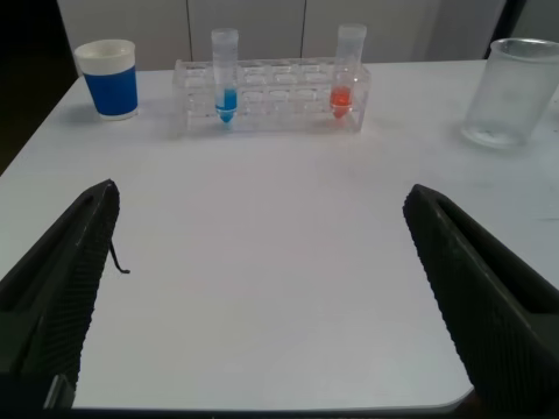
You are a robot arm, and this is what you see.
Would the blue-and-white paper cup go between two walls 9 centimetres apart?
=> Yes
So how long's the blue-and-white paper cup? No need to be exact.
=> Approximately 11 centimetres
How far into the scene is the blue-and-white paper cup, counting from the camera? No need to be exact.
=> Approximately 49 centimetres
